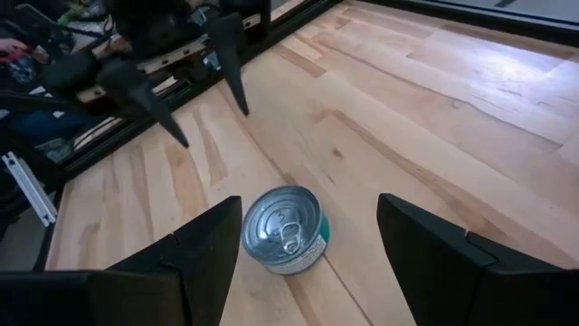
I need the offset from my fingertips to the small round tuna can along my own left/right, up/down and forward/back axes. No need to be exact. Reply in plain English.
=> In the end effector's own frame, reaching the small round tuna can takes a move of 0.01 m to the left, 0.11 m down and 0.15 m forward.
